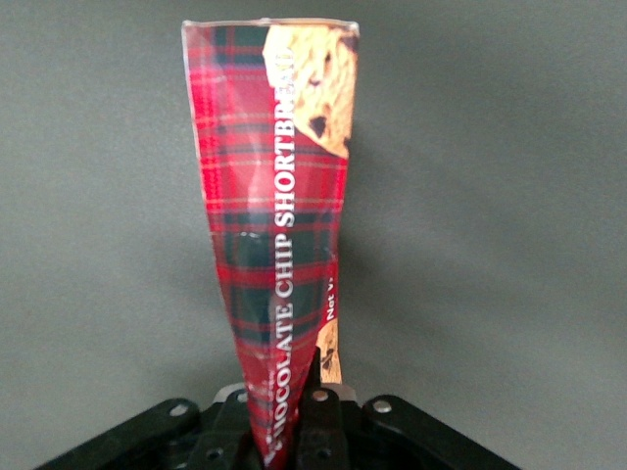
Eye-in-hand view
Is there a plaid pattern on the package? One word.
Yes
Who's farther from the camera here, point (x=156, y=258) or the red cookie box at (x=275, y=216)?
point (x=156, y=258)
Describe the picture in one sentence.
A black gripper holds a red tartan package of chocolate chip shortbread in front of a plain grey background.
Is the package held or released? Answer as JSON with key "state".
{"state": "held"}
